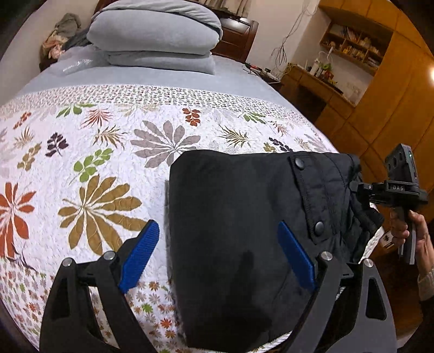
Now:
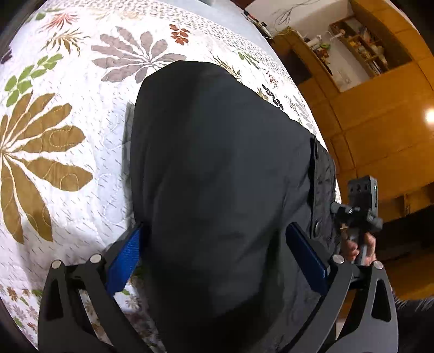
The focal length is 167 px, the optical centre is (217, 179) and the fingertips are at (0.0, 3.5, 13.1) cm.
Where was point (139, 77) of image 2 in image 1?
[169, 162]
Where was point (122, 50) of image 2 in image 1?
[153, 142]
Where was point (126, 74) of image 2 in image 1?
[160, 161]
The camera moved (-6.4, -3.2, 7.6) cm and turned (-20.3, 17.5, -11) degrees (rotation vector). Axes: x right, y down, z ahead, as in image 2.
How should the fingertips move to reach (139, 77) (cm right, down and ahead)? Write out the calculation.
Same point in image 1: (169, 162)
Lens distortion: too large to triangulate
Estimated depth ~ 16.6 cm
Right of the camera ~ -10.0 cm
Down from the camera ~ -12.8 cm
From the fingertips = (right, down, depth) - fingertips = (-10.0, -12.8, 16.6) - (0.0, 3.5, 13.1) = (-10.0, -16.3, 3.5) cm
If I closed now, would that point be between the fingertips? no
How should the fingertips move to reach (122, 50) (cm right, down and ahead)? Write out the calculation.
Same point in image 1: (153, 142)
Lens distortion: too large to triangulate
Estimated depth ~ 15.9 cm
Right of the camera ~ -14.1 cm
Down from the camera ~ -18.8 cm
From the fingertips = (right, down, depth) - fingertips = (-14.1, -18.8, 15.9) - (0.0, 3.5, 13.1) = (-14.1, -22.3, 2.8) cm
If I closed now, would that point be between the fingertips? no
